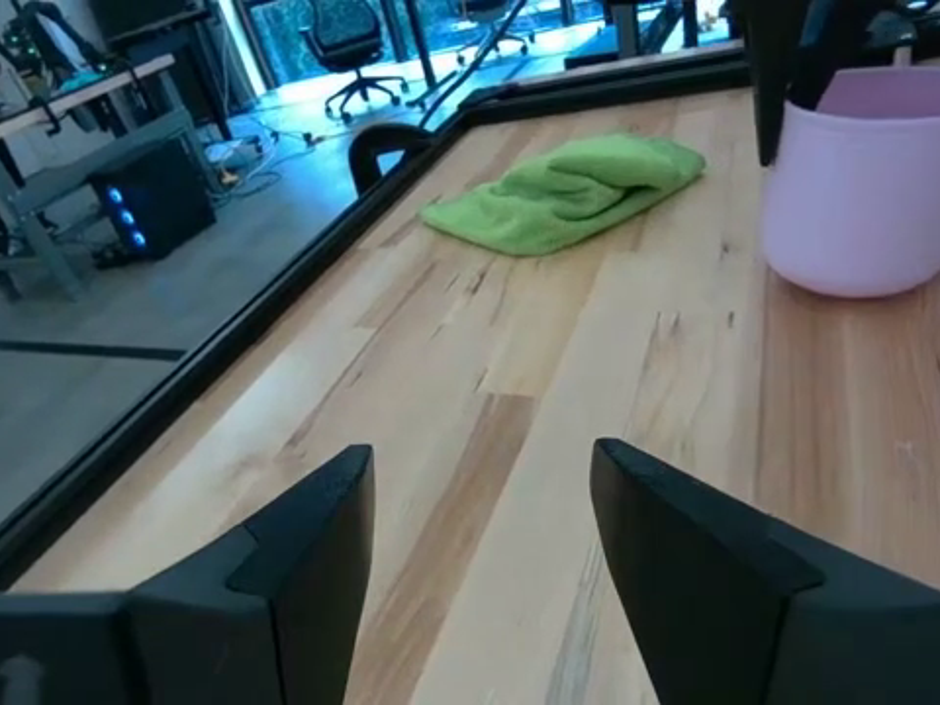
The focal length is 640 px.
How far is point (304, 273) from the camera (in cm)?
51.2
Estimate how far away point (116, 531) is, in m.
0.33
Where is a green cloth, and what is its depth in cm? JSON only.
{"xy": [582, 187], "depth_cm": 43.4}
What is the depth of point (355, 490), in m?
0.09
